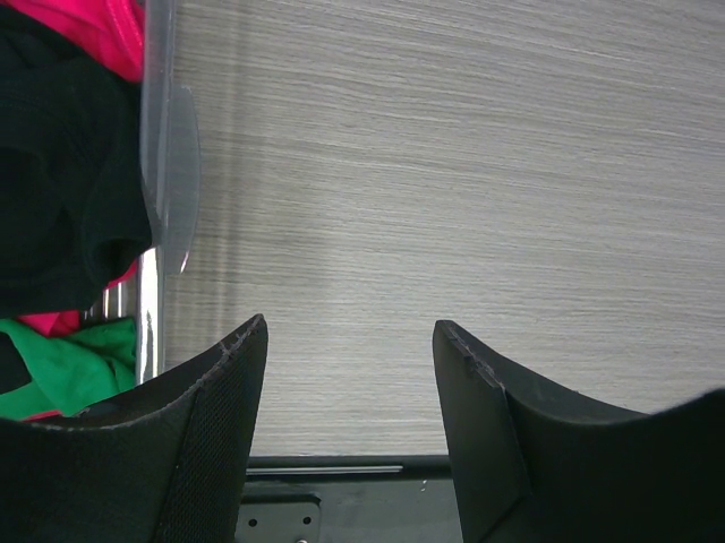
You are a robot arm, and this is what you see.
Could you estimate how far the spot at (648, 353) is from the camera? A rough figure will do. 39 cm
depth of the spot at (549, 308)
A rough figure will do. 36 cm
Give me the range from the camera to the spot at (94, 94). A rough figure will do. 23 cm
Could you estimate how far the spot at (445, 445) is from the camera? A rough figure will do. 36 cm
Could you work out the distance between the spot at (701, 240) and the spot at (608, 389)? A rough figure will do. 16 cm
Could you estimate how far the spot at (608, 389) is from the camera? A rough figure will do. 39 cm
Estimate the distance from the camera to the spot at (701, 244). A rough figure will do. 39 cm
